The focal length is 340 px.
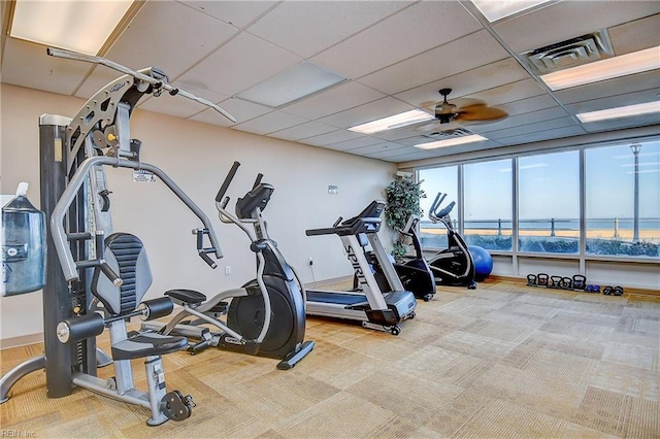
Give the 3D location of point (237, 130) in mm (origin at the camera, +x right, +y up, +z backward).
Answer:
(-1389, 1343, -5137)

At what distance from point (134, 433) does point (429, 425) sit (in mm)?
1702

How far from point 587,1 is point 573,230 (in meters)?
5.07

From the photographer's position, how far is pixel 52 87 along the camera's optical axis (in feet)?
11.3

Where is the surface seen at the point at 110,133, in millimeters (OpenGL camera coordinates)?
(-1284, 505, -2000)

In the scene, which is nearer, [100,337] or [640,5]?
[640,5]

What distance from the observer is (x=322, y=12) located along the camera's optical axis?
228 cm

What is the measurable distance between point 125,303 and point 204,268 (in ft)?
8.25

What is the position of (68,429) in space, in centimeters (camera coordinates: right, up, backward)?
(-152, -122, -199)

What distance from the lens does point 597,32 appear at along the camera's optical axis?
8.51 feet

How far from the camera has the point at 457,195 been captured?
25.2ft

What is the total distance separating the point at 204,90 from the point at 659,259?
6.97 m

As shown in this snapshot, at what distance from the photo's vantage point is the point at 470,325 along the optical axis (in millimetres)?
3918

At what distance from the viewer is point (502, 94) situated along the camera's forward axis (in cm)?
383

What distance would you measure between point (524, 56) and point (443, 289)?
13.2 ft

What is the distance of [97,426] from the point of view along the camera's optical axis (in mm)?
2020

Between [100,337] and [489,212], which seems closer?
[100,337]

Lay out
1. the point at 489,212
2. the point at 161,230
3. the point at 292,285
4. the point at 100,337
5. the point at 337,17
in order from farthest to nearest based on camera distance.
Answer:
1. the point at 489,212
2. the point at 161,230
3. the point at 100,337
4. the point at 292,285
5. the point at 337,17

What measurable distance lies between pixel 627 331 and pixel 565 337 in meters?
0.77

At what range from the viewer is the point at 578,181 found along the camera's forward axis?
6113 mm

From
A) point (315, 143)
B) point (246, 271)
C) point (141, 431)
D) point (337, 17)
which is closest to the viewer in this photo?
point (141, 431)

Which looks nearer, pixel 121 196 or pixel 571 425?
pixel 571 425

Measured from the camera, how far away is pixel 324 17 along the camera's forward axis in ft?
7.63
